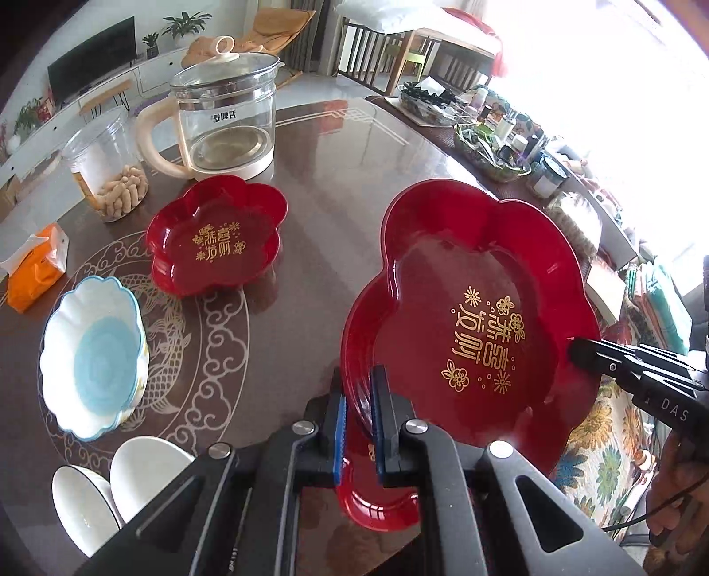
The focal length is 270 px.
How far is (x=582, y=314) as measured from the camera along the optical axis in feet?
0.473

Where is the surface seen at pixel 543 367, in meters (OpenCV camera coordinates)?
(0.129, 0.043, 0.155)

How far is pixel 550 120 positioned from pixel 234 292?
3079 mm

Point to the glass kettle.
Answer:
[221,120]

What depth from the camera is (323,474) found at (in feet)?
0.214

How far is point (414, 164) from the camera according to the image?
45.3 centimetres

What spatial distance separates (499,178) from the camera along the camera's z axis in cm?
58.9

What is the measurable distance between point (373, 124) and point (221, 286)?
46.7 cm

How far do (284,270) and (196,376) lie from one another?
15.4 centimetres

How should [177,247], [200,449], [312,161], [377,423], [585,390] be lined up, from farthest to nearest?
[312,161] > [177,247] > [200,449] > [585,390] > [377,423]

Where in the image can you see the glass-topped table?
(319, 231)

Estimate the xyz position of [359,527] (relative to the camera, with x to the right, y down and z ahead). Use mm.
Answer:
(1, 218, 203)

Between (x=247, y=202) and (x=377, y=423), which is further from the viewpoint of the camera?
(x=247, y=202)

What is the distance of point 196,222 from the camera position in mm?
300

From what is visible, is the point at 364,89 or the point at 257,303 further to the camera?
the point at 364,89

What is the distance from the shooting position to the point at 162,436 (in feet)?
0.653

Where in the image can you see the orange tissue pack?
[37,270]

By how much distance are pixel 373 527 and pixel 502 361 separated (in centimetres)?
16.5

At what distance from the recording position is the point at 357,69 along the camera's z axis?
1628 mm

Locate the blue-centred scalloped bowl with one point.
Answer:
(93, 355)

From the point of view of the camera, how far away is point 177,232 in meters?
0.285
